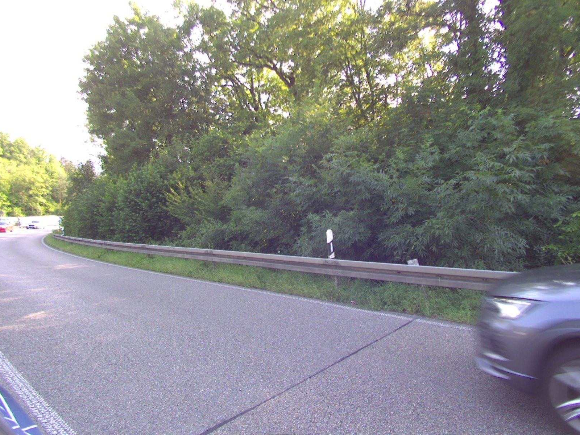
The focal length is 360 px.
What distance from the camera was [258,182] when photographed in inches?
439

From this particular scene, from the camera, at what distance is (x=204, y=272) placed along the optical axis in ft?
32.3

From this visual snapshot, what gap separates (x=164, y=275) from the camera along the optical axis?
10.2 meters

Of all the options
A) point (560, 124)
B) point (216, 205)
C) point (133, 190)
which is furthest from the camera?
point (133, 190)

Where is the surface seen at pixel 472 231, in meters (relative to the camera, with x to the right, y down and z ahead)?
(3.66, 0.28, 7.28)

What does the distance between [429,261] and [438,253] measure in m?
0.51

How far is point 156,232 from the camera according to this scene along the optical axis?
56.3ft

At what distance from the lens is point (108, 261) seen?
14179 millimetres

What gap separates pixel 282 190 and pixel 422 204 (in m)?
4.67

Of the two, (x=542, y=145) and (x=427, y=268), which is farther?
(x=542, y=145)

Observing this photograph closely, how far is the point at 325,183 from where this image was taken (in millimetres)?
9840

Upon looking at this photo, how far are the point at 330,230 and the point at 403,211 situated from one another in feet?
4.76

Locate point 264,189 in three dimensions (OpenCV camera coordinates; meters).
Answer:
(-0.84, -0.89, 11.94)

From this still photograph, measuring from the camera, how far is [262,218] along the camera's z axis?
31.7 feet

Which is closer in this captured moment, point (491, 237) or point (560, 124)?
point (491, 237)

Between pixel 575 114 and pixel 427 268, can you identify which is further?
pixel 575 114

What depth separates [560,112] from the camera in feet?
25.4

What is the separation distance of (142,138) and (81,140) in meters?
23.8

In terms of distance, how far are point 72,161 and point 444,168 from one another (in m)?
31.5

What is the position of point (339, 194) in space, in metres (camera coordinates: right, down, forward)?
(1.39, -0.63, 10.20)

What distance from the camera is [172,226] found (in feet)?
57.0

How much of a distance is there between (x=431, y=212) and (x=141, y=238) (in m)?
13.8

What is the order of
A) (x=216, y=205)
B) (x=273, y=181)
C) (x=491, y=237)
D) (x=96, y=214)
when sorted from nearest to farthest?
(x=491, y=237) → (x=273, y=181) → (x=216, y=205) → (x=96, y=214)
